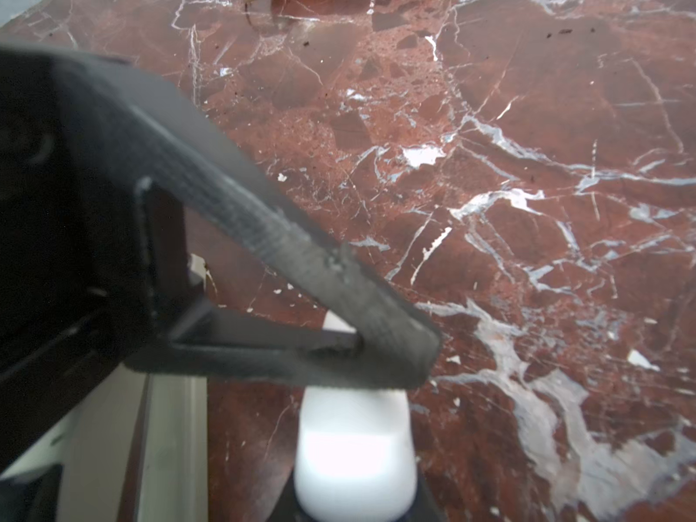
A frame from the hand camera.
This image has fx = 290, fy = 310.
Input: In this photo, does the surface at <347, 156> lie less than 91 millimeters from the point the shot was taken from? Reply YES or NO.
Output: NO
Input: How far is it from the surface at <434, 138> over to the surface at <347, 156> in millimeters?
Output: 49
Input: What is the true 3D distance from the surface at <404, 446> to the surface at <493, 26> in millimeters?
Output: 241
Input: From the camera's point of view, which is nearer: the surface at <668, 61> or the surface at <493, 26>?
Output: surface at <668, 61>
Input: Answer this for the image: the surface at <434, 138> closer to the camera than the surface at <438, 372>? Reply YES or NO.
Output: NO
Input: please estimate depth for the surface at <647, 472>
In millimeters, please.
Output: 87
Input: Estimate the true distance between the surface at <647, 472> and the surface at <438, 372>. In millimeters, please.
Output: 64
